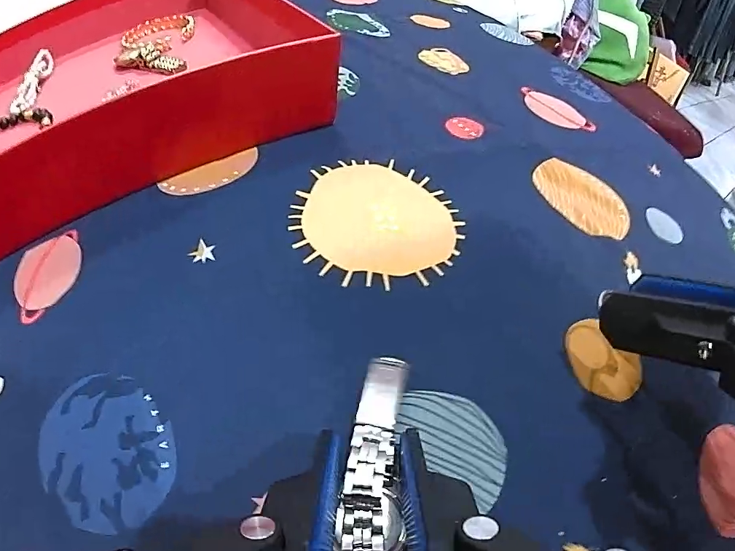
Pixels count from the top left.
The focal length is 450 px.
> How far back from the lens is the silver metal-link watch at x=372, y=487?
approx. 10.9 cm
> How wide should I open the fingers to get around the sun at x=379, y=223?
approx. 7.1 cm
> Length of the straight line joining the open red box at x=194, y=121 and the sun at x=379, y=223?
approx. 9.1 cm
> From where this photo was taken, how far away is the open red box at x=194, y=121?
approx. 16.5 cm
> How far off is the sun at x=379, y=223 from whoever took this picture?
approx. 17.5 cm
